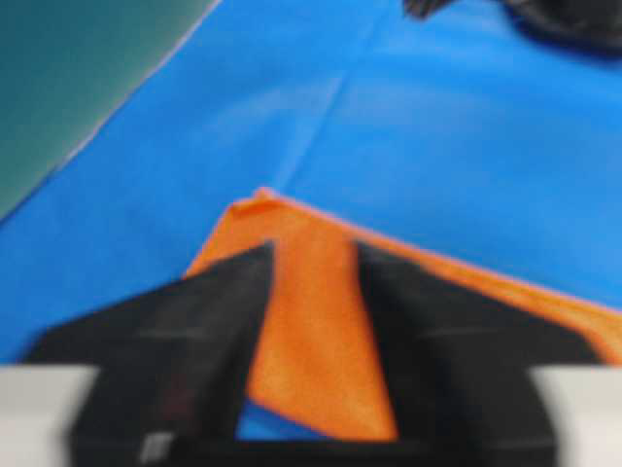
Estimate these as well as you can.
> Please estimate how far point <452, 81> lies from point <595, 229>. Answer in centimetres. Return JSON.
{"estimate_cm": 19.4}
> Let me know the depth of point <272, 327>. Answer in centimetres. Return JSON.
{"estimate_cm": 37.5}
> how far apart point <147, 79> and point <239, 194>
Answer in centimetres. Return JSON.
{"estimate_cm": 16.1}
> What's the distance from my viewpoint to point <239, 194> in centimetres? Return JSON.
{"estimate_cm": 45.1}
> which is deeper point <147, 79> or point <499, 39>
Return JSON.
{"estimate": "point <499, 39>"}
> depth of point <452, 81>
Answer in centimetres. Return JSON.
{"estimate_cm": 56.7}
